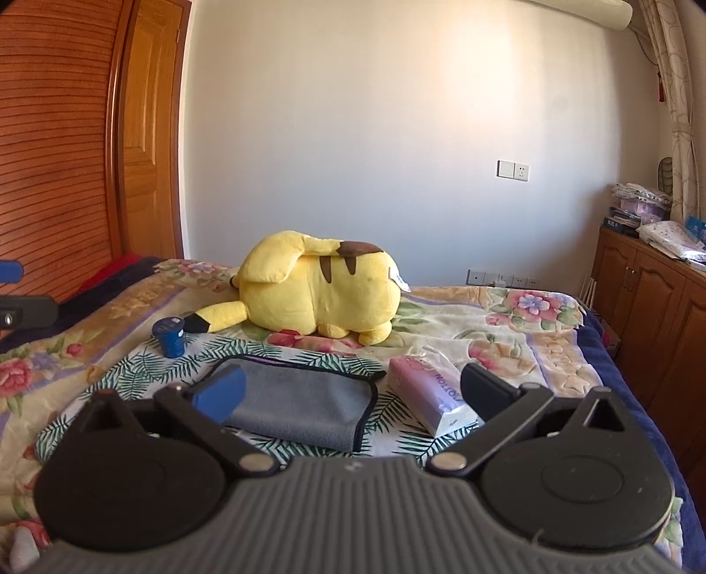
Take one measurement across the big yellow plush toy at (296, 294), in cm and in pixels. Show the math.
Real span ≈ 22.2 cm
Edges: (294, 330), (302, 233)
Apparent span = sqrt((302 - 294)^2 + (330 - 233)^2) = 97 px
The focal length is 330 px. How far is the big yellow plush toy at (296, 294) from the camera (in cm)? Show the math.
Depth = focal length * real span / apparent span = 330 * 22.2 / 97 = 75.5 cm
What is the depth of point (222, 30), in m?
1.38
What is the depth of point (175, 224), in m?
1.80
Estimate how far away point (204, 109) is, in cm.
159.5
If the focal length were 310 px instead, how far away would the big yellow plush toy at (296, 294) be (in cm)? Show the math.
Depth = focal length * real span / apparent span = 310 * 22.2 / 97 = 70.9 cm
